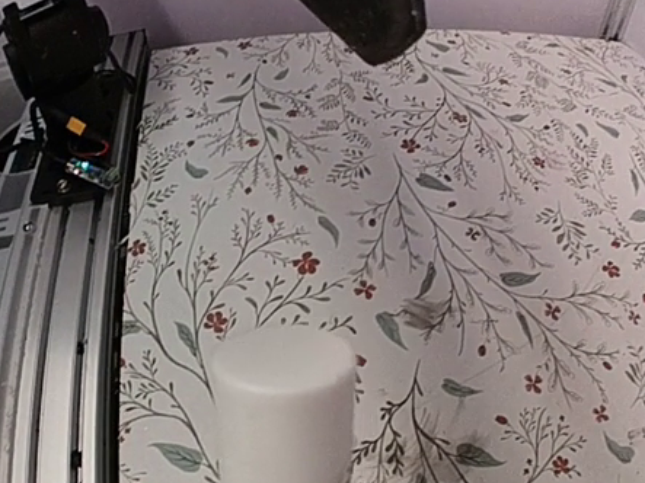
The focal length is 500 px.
<question>From the camera, how far is the point at (114, 99)? Give it in cm. Return JSON.</question>
<answer>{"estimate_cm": 46.8}</answer>
<question>is the point at (334, 296) further away than 70 cm from cam
Return JSON.</question>
<answer>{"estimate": false}</answer>
<question>Judging from the image, how far is the point at (446, 269) from the point at (334, 296)? Give it in cm. Return JSON.</question>
<answer>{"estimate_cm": 8.6}</answer>
<question>How much distance separates the camera from the point at (446, 355)? Give it in cm. Return JSON.</question>
<answer>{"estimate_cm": 31.1}</answer>
<question>How much deeper does the point at (297, 47) sit in the image than the point at (256, 223)? Give it in cm. Return JSON.</question>
<answer>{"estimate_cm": 17.9}</answer>
